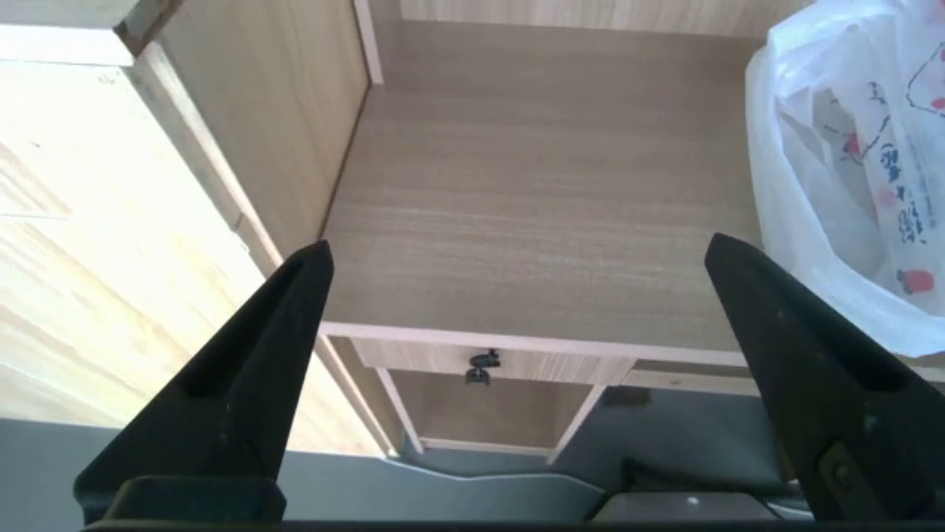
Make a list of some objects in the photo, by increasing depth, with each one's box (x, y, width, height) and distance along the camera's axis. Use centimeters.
1. wooden cabinet: [0, 0, 806, 460]; 49.5 cm
2. white plastic bag: [747, 0, 198, 356]; 52.2 cm

